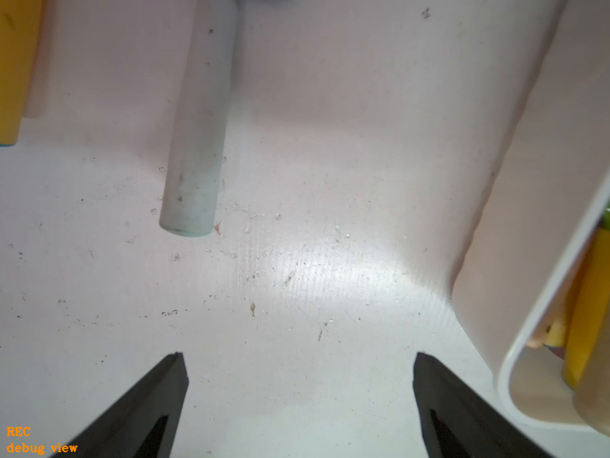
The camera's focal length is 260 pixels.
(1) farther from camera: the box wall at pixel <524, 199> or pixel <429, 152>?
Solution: pixel <429, 152>
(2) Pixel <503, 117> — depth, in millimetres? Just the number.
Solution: 149
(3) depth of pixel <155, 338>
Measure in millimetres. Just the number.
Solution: 190
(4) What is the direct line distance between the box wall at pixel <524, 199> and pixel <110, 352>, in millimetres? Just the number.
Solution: 285
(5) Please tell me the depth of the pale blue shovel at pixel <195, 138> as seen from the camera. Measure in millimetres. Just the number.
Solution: 114
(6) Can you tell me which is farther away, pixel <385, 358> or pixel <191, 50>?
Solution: pixel <385, 358>
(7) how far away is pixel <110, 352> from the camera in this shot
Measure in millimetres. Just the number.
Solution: 192
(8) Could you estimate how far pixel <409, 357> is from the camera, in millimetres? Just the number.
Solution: 215
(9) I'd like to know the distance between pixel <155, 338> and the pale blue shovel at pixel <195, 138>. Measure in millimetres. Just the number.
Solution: 152
